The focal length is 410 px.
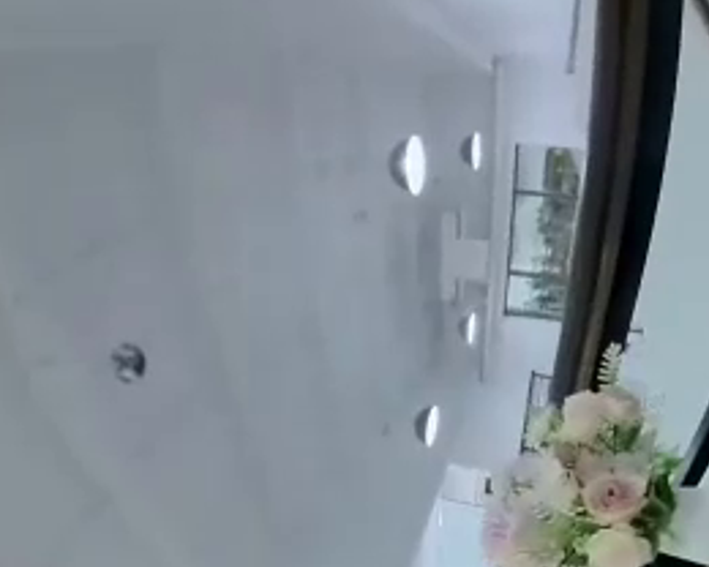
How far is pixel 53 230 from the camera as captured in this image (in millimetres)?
2199

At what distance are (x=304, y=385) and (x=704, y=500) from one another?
3998mm

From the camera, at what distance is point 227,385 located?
3282mm

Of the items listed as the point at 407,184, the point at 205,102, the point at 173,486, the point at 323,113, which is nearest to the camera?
the point at 173,486

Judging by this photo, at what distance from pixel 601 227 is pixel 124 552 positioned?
10.438 ft

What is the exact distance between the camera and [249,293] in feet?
11.536

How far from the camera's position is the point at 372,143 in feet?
15.395

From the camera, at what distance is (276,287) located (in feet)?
12.360

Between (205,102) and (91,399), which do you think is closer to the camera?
(91,399)

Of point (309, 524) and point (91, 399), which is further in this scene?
point (309, 524)

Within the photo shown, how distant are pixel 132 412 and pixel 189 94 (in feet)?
7.302

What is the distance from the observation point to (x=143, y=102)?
2690mm

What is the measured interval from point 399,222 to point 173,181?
2953mm

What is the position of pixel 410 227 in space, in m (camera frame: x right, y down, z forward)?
(0.698, -0.727, 5.423)

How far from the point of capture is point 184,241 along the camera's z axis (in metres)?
2.999

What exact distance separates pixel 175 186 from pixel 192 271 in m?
0.598

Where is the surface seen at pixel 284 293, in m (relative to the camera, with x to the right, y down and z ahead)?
(-0.633, 0.075, 3.866)

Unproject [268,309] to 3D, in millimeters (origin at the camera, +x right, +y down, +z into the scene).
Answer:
(-754, 210, 3696)

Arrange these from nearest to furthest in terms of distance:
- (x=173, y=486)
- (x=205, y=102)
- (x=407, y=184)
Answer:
1. (x=173, y=486)
2. (x=205, y=102)
3. (x=407, y=184)

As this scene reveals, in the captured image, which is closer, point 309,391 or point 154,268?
point 154,268

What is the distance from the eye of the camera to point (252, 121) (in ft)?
11.383

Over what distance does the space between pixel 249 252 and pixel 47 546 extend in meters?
2.549

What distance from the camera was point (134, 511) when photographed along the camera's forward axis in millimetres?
2406
